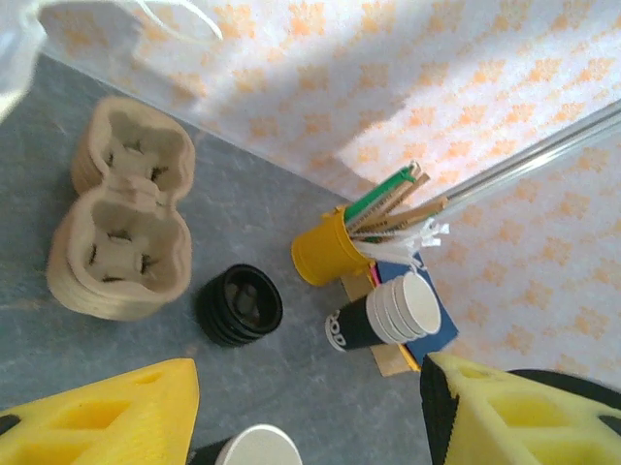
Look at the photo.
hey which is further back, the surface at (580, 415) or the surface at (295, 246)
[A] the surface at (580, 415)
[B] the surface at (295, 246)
B
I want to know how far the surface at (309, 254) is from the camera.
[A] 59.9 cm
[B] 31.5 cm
A
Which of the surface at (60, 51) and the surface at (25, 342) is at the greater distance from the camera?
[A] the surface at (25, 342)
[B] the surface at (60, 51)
B
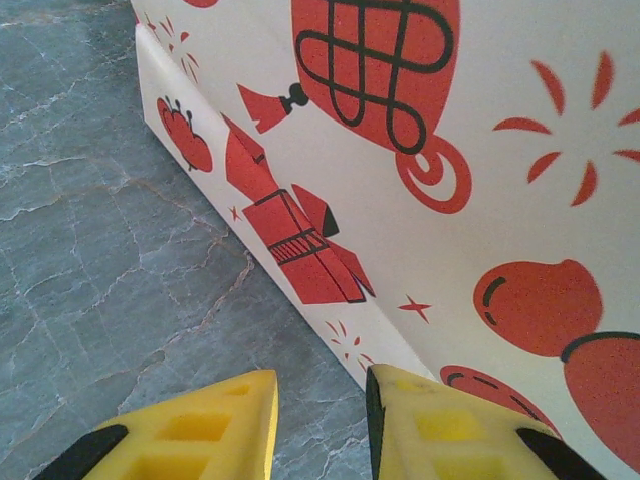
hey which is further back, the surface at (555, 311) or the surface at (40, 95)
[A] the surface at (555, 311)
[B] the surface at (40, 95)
B
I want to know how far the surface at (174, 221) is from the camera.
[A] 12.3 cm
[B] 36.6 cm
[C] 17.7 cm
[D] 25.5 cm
C
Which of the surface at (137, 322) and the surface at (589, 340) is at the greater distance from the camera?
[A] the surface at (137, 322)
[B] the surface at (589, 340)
A
